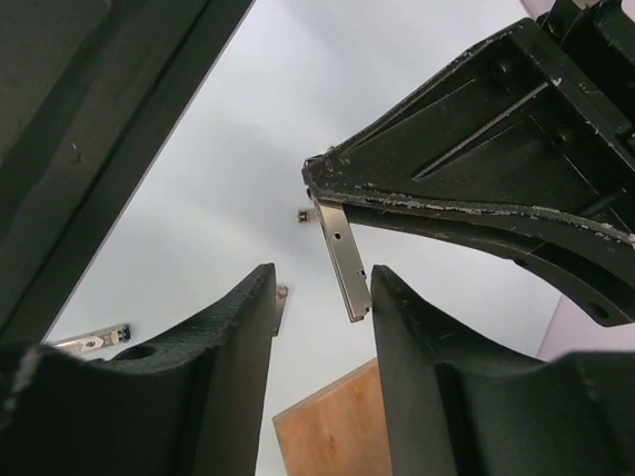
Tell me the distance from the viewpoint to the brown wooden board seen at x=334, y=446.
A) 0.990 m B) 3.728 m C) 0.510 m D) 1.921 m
C) 0.510 m
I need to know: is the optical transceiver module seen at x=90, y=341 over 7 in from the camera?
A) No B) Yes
B) Yes
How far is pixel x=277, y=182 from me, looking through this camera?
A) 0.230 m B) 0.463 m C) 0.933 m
B) 0.463 m
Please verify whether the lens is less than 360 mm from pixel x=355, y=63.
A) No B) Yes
A) No
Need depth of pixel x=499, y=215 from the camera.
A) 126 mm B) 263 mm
A) 126 mm
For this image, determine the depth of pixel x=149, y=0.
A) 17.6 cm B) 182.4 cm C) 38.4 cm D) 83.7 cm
C) 38.4 cm
